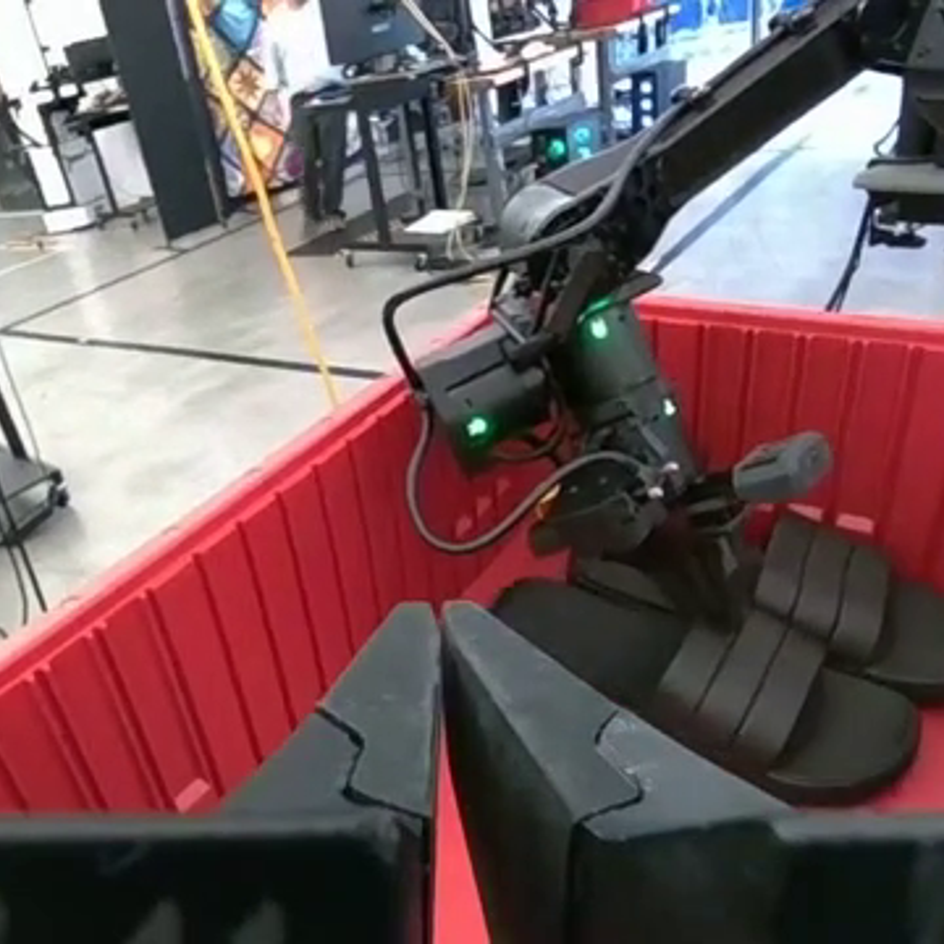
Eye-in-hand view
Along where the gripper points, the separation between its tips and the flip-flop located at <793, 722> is 29 centimetres.
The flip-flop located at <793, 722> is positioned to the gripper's right.
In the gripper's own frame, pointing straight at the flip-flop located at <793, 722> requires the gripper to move down.
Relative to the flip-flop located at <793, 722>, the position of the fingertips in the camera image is higher.
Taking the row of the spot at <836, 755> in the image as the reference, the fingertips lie above it.
